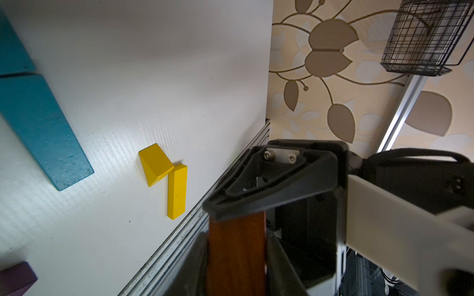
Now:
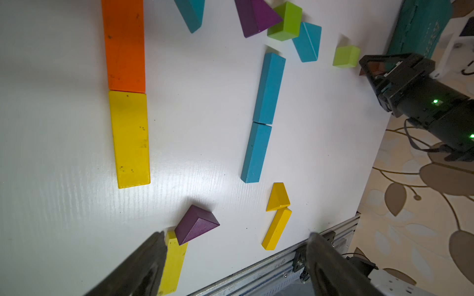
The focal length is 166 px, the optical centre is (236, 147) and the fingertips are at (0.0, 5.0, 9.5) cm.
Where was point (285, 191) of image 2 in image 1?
[161, 152]
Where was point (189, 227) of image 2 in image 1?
out of view
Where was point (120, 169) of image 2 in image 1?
out of view
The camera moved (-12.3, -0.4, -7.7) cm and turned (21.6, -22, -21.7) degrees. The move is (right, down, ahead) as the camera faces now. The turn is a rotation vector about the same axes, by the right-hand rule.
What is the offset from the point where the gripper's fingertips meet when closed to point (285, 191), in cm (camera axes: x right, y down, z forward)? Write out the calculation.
Match in image 1: (161, 152)
Lens distortion: small
Without the rotation = (161, 152) rotated by (-21.6, 22, 21.7) degrees = (218, 198)
Parallax in x = 218 − 285 = -67 px
Pixels from centre = 218 − 236 = -18 px
Depth = (focal length × move right − pixels from centre × move ahead) / parallax = (166 × (-12.3) − (-18) × (-7.7)) / (-67) = (-2041.8 − 138.6) / (-67) = -2180.4 / (-67) = 32.5 cm
Right of the camera ≈ 9.5 cm
Down from the camera ≈ 8.0 cm
From the fingertips = (right, down, depth) − fingertips = (9.5, 8.0, 32.5) − (0.0, 5.0, 9.5) = (9.5, 3.0, 23.0) cm
Between the fingers? no
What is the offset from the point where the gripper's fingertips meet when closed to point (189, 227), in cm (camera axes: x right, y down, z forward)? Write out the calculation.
Match in image 1: out of view, so can't triangulate
Depth by eye ≈ 21.5 cm
Right of the camera ≈ -6.2 cm
Down from the camera ≈ 9.7 cm
From the fingertips = (right, down, depth) − fingertips = (-6.2, 9.7, 21.5) − (0.0, 5.0, 9.5) = (-6.2, 4.7, 12.0) cm
Between the fingers? no
